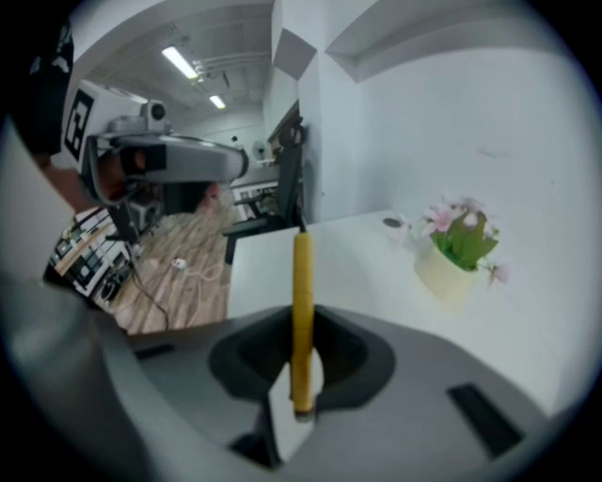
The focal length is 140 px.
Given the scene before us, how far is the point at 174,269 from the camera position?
141.0 cm

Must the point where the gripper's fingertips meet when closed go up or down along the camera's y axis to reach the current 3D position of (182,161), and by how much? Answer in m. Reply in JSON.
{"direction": "up", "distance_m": 0.103}

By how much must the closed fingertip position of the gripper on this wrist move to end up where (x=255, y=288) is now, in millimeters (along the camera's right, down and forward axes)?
(-93, 51, 160)

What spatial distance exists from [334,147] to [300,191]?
2.678ft

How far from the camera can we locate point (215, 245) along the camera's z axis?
1.863m

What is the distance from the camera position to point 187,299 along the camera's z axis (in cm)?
107.8

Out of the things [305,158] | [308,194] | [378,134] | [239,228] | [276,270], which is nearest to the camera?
[276,270]

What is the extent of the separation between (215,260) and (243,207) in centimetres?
84.1

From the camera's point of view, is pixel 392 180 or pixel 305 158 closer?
pixel 392 180

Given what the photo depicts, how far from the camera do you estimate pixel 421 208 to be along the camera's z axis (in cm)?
40.2

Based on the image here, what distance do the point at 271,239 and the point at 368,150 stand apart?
60.5cm

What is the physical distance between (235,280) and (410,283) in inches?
14.71

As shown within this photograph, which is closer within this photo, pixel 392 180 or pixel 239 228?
pixel 392 180

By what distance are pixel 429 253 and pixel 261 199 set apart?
1.201 meters

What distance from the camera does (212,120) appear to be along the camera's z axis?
4318 mm

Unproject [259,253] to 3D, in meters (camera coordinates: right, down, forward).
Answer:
(-0.119, 0.044, 0.356)

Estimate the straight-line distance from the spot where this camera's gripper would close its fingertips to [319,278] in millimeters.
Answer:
183

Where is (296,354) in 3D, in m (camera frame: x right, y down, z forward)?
(-0.006, 0.088, 0.087)

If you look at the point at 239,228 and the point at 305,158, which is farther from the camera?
the point at 305,158

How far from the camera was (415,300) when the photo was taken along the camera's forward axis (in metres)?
0.213

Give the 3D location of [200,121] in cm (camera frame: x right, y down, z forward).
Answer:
(-442.4, -490.0, 416.7)

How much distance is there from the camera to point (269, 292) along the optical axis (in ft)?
0.849

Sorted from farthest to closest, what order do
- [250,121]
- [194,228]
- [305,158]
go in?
[250,121]
[194,228]
[305,158]

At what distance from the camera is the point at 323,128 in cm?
56.3

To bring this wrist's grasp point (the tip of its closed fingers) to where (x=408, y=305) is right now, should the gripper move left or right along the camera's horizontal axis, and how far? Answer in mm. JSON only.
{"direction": "right", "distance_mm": 197}

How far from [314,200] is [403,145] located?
0.601 meters

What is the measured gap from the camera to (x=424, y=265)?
24.7 centimetres
